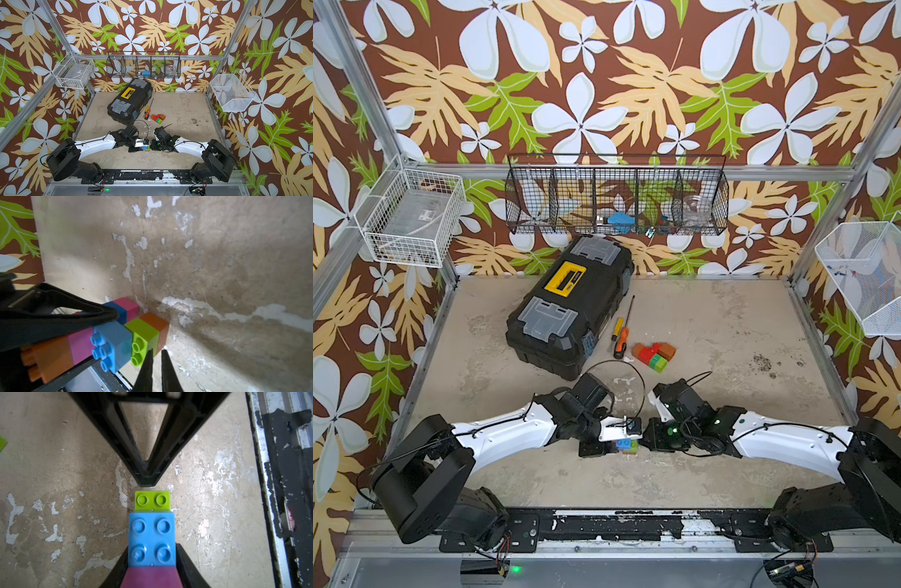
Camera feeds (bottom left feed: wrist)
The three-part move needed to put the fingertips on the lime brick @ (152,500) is 0 centimeters left, 4 centimeters up and 2 centimeters forward.
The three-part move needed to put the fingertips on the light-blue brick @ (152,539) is 0 centimeters left, 3 centimeters up and 1 centimeter back.
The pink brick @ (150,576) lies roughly 3 centimeters from the fingertips.
